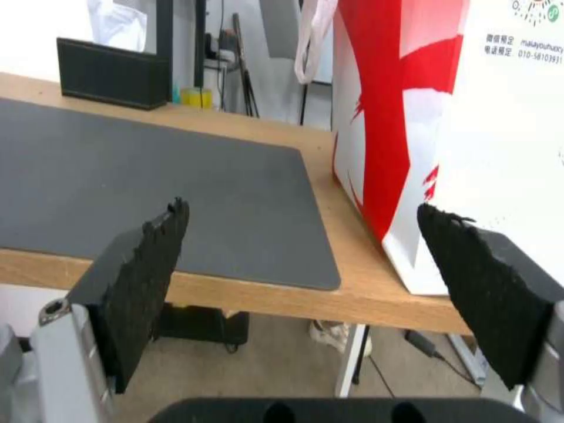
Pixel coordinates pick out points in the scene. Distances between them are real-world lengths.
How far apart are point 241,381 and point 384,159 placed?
1.097m

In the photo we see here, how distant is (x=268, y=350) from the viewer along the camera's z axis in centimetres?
132.4

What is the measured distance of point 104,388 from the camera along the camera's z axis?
7.4 centimetres

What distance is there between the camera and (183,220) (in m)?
0.128

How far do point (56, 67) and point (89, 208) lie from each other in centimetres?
68.9

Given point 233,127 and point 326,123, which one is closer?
point 233,127

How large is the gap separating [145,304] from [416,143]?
224mm

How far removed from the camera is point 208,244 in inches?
11.18

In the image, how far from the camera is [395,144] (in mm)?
261

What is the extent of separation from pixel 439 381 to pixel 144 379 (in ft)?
4.290

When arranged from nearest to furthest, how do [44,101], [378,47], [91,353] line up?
[91,353]
[378,47]
[44,101]

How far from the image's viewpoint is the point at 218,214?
33.4 cm

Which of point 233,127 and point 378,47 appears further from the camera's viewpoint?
point 233,127

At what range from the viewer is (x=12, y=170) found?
347mm

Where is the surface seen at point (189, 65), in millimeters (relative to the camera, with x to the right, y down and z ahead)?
(-457, -547, 1396)

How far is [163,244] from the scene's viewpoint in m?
0.108

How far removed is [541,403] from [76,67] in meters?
0.830

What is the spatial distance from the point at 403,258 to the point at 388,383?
1192mm

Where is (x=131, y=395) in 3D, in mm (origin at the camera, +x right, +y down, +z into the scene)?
(-562, 510, 1051)

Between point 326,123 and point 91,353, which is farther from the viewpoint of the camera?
point 326,123

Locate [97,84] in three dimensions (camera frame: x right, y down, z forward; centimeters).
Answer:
(-43.3, -22.7, 65.8)

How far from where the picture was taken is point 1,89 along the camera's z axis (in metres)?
0.610

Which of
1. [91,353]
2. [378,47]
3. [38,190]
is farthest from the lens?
[38,190]
